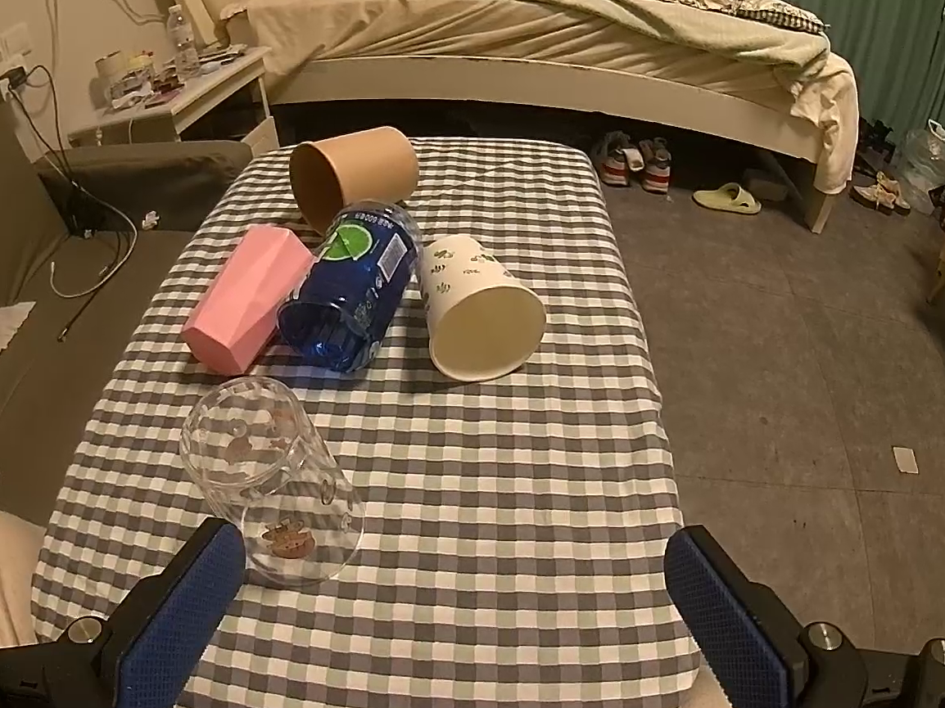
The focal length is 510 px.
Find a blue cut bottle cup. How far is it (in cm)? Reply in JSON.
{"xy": [350, 287], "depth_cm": 28.9}
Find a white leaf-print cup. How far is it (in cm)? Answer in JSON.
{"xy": [477, 313], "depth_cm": 28.2}
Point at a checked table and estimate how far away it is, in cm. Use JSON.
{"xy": [499, 566], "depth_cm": 24.5}
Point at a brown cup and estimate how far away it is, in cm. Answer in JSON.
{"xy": [350, 169], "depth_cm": 36.8}
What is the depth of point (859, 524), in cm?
73.8
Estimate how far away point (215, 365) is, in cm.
31.5
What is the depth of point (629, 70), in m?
1.137
